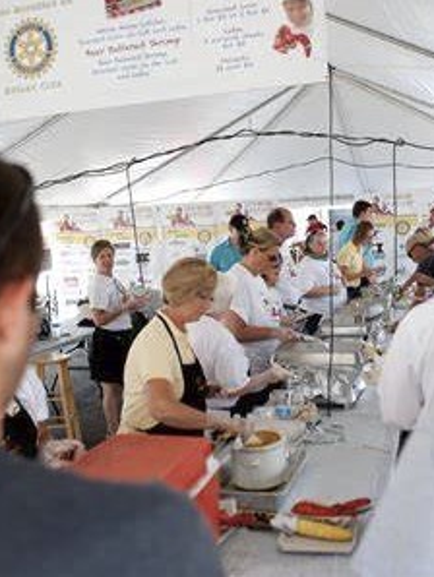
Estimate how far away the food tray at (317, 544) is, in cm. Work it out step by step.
Edges: (276, 545), (357, 540)
Physical span ~ 19.6 cm
Apparent span = sqrt((357 - 276)**2 + (545 - 540)**2) = 81 px
Focal length ~ 640 px
Distance = focal length * physical span / apparent span = 640 * 19.6 / 81 = 154.9 cm
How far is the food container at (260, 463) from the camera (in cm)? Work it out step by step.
Edges: (260, 429), (260, 490)
Physical span ~ 17.1 cm
Apparent span = 490 - 429 = 61 px
Distance = focal length * physical span / apparent span = 640 * 17.1 / 61 = 179.4 cm
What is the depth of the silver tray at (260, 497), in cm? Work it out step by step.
Edges: (220, 506), (300, 474)
Physical span ~ 23.2 cm
Apparent span = sqrt((300 - 220)**2 + (506 - 474)**2) = 86 px
Distance = focal length * physical span / apparent span = 640 * 23.2 / 86 = 172.7 cm
